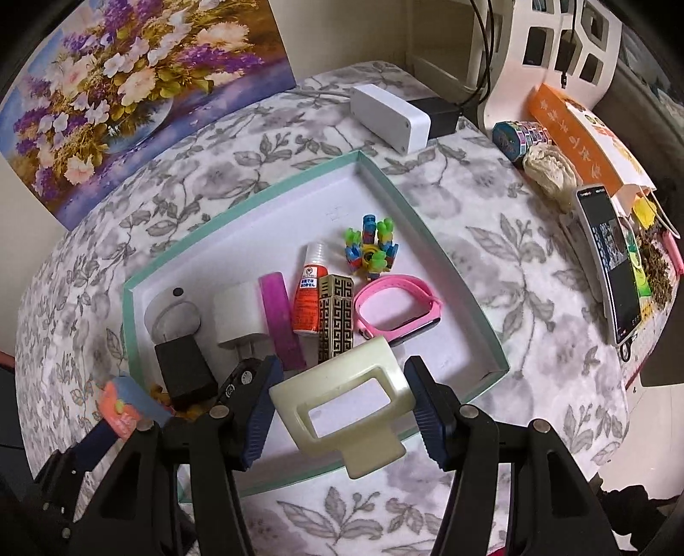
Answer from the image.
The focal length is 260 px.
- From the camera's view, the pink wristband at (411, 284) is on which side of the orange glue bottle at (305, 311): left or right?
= right
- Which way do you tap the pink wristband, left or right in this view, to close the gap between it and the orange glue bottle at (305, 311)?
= left
